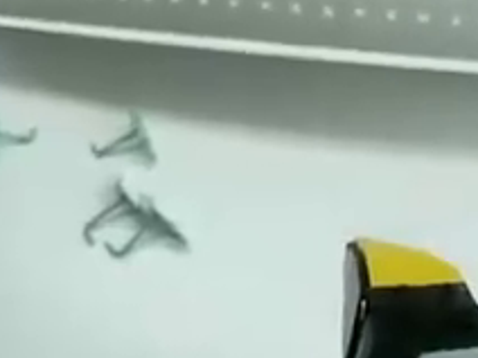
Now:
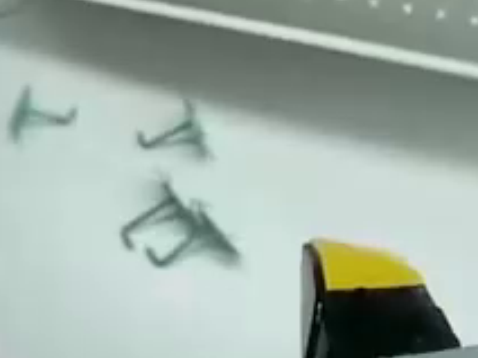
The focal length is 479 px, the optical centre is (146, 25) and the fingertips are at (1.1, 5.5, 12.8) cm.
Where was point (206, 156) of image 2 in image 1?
[152, 159]
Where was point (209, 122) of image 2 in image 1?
[153, 128]
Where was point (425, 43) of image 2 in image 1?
[370, 43]
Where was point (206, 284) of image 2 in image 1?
[160, 270]
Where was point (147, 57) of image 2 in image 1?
[102, 79]
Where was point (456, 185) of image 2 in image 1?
[398, 166]
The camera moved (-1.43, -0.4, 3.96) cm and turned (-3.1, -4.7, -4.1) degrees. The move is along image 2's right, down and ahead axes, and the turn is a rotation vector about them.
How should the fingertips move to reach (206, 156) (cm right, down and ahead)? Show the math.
Match in image 1: (152, 159)
Lens distortion: too large to triangulate
Depth by eye ≈ 29.9 cm
Right of the camera ≈ 3.9 cm
Down from the camera ≈ 8.5 cm
Offset = (right, down, depth) - fingertips = (3.9, 8.5, 29.9) - (1.1, 5.5, 12.8) = (2.8, 3.0, 17.1) cm
Between the fingers? no
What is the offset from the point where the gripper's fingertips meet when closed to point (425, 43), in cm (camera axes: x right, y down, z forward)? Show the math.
Match in image 1: (370, 43)
Lens distortion: too large to triangulate
Depth by eye ≈ 30.9 cm
Right of the camera ≈ 20.5 cm
Down from the camera ≈ 1.4 cm
Offset = (right, down, depth) - fingertips = (20.5, 1.4, 30.9) - (1.1, 5.5, 12.8) = (19.4, -4.1, 18.1) cm
Between the fingers? no
